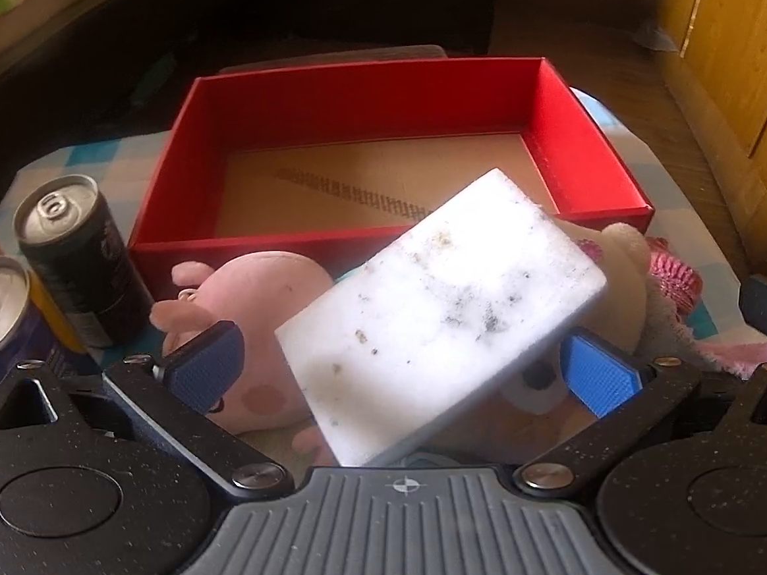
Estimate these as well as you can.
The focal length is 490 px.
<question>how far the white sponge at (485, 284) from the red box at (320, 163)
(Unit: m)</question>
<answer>~0.263 m</answer>
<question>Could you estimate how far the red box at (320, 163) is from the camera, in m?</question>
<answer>~0.382 m</answer>
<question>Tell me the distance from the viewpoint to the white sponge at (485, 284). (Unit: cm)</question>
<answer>~14.3 cm</answer>
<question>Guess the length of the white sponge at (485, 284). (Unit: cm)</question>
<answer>~9.3 cm</answer>
